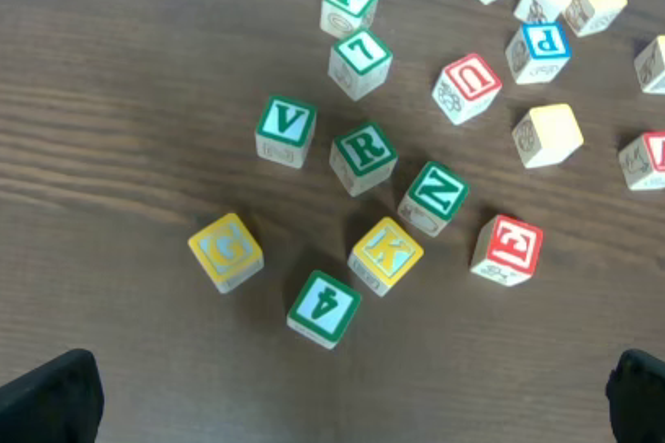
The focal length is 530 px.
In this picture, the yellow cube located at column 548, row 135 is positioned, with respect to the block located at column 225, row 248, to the right.
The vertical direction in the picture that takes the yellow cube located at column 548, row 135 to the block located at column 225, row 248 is down.
